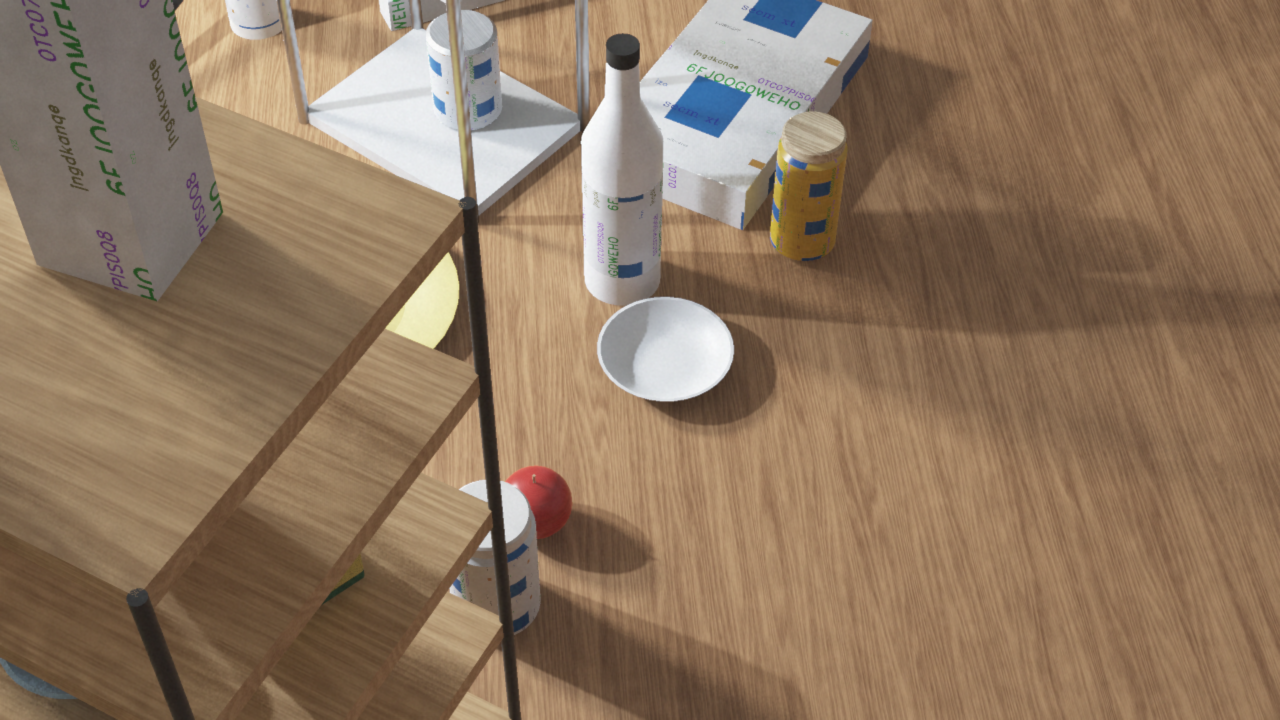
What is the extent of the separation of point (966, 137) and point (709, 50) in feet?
0.964

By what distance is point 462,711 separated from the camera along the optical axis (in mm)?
1307

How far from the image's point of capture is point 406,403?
0.987 metres

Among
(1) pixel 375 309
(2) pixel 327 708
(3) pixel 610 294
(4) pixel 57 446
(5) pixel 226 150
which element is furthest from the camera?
(3) pixel 610 294

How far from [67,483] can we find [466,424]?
886 mm

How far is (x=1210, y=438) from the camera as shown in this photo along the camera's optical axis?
1665 mm

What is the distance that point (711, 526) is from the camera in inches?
62.83

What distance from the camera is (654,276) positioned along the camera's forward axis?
1759 millimetres

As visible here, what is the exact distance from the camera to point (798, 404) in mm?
1687

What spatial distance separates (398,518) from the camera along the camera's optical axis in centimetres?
109.7

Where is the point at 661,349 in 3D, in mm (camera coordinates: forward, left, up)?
(1724, -21, 10)

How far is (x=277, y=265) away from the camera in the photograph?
87.3 centimetres

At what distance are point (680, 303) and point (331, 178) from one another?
0.849 meters

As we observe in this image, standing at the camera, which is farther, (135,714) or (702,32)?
(702,32)

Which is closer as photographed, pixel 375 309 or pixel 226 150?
pixel 375 309

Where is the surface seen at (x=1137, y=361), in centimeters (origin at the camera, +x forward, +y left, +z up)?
(172.5, -48.2, -0.1)

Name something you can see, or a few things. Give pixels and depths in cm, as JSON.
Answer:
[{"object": "box", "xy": [745, 95], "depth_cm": 188.5}, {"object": "jar", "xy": [808, 186], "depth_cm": 171.9}]

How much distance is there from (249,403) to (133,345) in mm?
69
